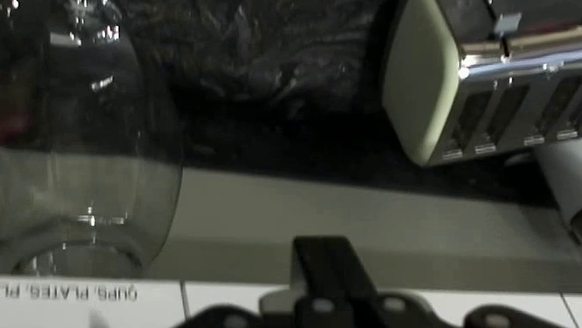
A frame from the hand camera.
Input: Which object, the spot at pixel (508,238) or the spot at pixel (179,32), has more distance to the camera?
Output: The spot at pixel (508,238).
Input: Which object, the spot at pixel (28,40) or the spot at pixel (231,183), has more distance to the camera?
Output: The spot at pixel (231,183).
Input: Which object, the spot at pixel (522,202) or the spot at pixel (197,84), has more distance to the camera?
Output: The spot at pixel (522,202).
